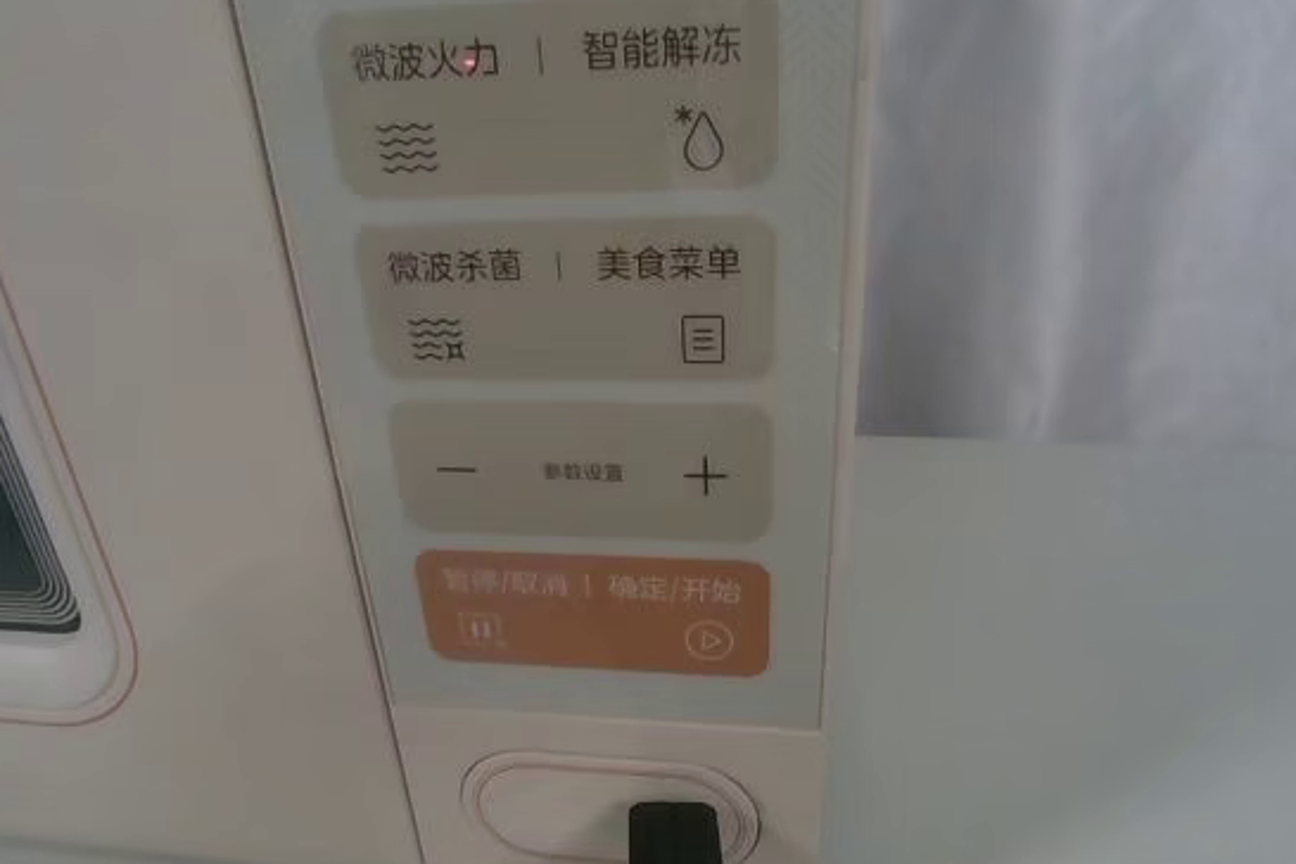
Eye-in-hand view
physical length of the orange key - 5.8 cm
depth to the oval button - 17.9 cm
